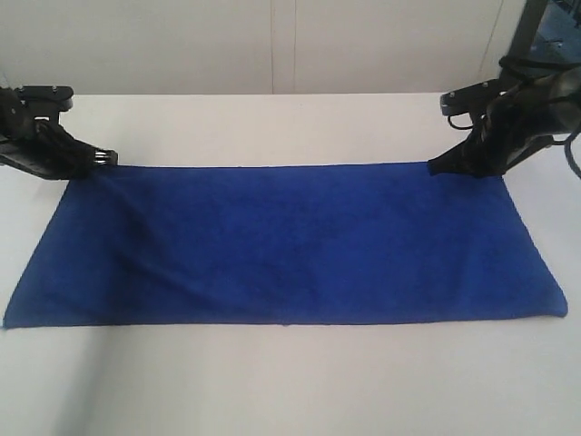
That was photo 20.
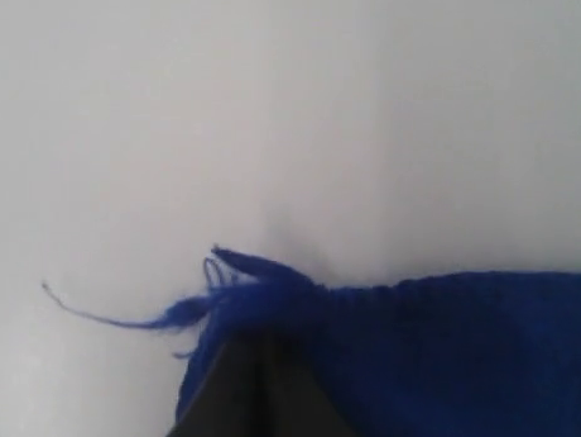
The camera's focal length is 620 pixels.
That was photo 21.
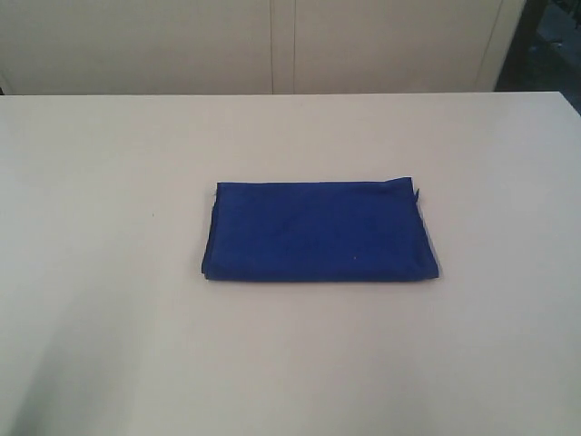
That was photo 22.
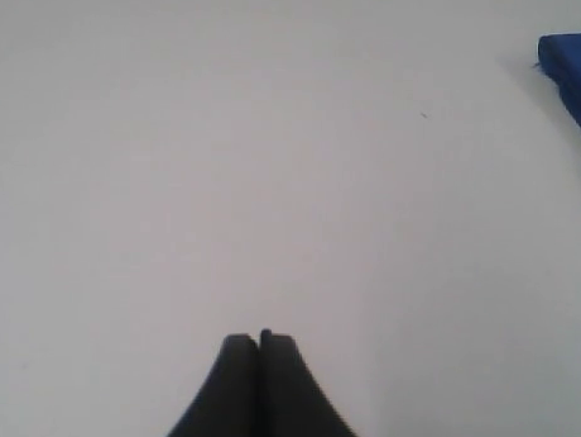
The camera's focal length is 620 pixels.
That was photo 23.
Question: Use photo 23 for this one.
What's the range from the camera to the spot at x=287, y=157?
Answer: ~38.0 cm

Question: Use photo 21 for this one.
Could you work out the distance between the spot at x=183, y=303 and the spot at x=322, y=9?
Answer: ~8.4 cm

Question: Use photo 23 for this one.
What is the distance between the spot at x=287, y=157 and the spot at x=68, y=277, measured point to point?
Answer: ~14.7 cm

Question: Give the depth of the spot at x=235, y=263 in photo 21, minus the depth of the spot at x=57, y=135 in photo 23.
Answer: -26.5 cm

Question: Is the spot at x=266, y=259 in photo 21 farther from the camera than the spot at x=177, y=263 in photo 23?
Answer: no

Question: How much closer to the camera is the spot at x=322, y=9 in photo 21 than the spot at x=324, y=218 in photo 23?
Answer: 17.3 cm

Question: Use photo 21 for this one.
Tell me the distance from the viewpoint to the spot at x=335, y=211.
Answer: ~14.9 cm

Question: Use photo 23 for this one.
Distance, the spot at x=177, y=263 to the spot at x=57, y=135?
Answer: ~15.6 cm

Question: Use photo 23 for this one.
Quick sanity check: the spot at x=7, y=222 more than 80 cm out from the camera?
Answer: no

